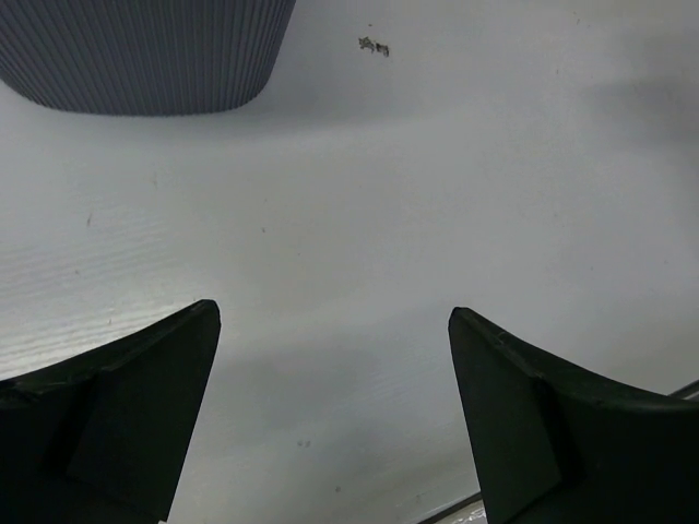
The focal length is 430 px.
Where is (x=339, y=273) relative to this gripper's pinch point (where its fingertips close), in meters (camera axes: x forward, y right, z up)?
(0.179, -0.002, 0.011)

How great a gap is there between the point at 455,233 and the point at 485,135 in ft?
0.34

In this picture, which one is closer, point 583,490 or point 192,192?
point 583,490

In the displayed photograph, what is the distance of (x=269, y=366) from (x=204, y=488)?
0.09 meters

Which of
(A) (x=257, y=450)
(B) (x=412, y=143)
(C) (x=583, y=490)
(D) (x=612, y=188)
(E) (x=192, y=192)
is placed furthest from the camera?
(D) (x=612, y=188)

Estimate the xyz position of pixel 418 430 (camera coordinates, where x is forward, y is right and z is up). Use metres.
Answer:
(0.322, 0.052, -0.124)

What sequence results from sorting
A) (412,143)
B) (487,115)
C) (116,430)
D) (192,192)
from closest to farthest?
(116,430) < (192,192) < (412,143) < (487,115)

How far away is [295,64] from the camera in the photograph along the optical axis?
35.4 centimetres

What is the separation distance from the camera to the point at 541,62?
441 mm

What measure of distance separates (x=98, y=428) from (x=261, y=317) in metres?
0.22

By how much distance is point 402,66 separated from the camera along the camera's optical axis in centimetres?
38.7

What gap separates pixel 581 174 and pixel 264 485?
0.40 metres

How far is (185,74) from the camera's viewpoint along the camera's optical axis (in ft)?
0.88

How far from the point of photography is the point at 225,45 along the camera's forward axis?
0.25 m

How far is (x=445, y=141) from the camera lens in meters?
0.38

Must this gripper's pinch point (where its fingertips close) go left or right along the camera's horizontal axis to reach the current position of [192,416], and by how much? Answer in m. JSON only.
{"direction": "left", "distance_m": 0.041}

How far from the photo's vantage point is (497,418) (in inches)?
4.03

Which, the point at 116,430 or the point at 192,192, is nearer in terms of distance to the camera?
the point at 116,430

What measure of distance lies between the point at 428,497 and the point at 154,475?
264mm

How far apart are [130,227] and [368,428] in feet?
0.72

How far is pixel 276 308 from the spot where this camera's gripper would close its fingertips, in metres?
0.17

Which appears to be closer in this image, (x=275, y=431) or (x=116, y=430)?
(x=116, y=430)

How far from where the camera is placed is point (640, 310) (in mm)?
413

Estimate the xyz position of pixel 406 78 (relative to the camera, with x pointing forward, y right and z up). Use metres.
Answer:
(0.385, 0.052, 0.169)

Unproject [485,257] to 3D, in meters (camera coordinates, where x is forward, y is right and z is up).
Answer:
(0.371, 0.118, 0.008)

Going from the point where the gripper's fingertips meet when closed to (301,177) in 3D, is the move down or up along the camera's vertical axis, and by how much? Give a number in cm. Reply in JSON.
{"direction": "up", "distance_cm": 8.6}

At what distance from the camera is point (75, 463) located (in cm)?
7.5
